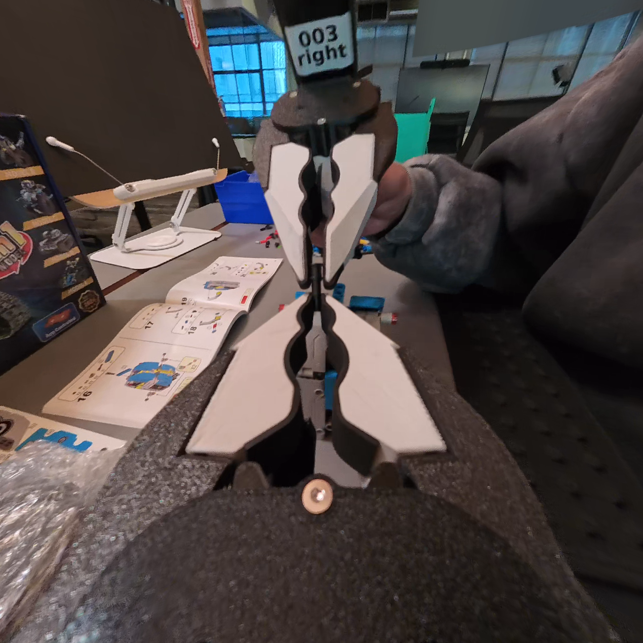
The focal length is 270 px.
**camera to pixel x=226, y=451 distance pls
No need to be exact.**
Close to 6 centimeters.

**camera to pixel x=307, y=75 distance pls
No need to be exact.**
Close to 19 centimeters.

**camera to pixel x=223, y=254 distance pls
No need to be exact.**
Close to 55 centimeters.

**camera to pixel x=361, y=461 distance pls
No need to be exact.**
Close to 7 centimeters.

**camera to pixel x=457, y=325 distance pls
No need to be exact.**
Close to 32 centimeters.

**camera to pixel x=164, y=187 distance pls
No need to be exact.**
Close to 46 centimeters.

